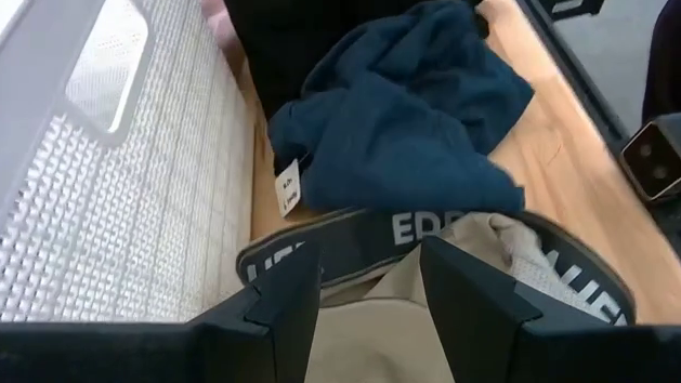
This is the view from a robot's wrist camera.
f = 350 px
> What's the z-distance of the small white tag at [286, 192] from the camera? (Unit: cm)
about 27.9cm
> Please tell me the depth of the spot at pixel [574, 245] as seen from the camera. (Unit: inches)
about 7.2in
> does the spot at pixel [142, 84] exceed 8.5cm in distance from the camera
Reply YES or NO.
YES
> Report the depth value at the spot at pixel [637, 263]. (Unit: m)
about 0.237m
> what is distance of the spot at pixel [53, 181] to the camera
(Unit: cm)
about 13.1cm
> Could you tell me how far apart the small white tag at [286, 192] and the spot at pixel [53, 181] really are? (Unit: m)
about 0.161m
